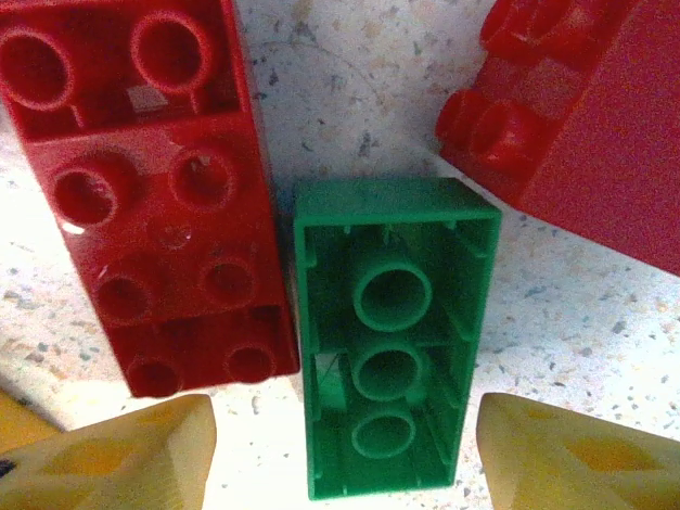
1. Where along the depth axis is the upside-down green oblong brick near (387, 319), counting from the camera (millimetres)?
~74 millimetres
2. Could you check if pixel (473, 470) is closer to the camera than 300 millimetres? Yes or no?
yes
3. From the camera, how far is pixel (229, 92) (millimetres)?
~61 millimetres
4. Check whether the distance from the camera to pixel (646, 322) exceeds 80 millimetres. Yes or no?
yes
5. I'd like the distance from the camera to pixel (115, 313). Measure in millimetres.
~65 millimetres
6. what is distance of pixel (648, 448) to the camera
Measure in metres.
~0.065 metres
